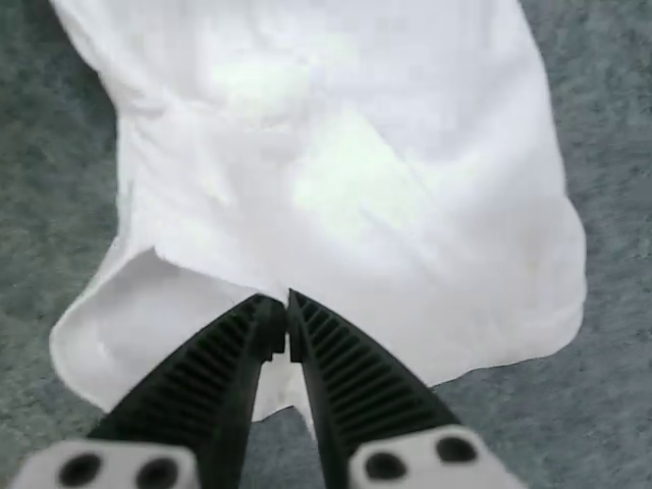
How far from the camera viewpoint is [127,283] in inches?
6.26

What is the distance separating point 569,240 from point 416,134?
0.083 meters

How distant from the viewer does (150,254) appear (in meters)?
0.155

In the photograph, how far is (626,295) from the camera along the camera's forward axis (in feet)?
0.692

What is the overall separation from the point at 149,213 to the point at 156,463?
96 mm

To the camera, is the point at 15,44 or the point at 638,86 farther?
the point at 638,86

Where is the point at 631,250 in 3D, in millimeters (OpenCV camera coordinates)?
(136, 5, 203)

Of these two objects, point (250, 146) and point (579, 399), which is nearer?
point (250, 146)

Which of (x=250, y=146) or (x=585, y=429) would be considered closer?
(x=250, y=146)

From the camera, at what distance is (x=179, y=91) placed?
148 mm

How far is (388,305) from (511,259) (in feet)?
0.179

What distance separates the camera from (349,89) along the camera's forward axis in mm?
163

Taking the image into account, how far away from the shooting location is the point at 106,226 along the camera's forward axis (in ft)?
0.528

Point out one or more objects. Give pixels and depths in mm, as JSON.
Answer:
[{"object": "white shirt", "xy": [346, 153], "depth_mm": 165}]

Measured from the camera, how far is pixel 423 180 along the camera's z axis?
17.2 centimetres

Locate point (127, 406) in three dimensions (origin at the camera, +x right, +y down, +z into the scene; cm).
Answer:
(-3.6, 3.2, 8.7)

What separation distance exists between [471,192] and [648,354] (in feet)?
0.444

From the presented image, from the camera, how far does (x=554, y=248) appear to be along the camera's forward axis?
0.628 feet
